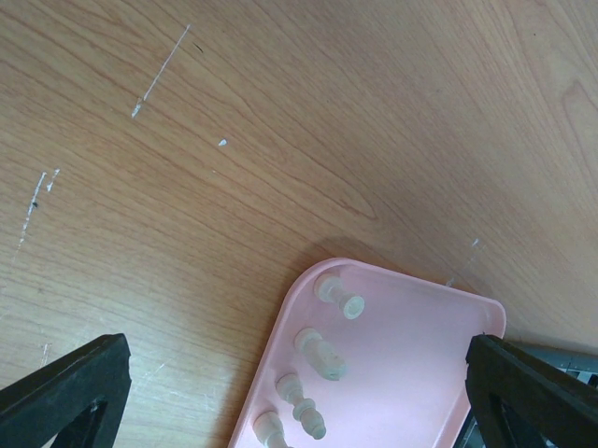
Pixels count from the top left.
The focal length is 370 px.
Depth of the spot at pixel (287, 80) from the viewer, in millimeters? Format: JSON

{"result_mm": 182}

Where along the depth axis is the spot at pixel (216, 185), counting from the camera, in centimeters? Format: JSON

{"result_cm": 18.0}

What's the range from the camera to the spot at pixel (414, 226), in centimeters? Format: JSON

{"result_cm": 24.9}

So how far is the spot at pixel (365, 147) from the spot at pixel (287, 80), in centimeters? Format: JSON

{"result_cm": 6.1}

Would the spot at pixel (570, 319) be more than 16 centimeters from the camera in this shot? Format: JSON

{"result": true}

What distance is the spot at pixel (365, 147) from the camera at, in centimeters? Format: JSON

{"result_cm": 21.4}

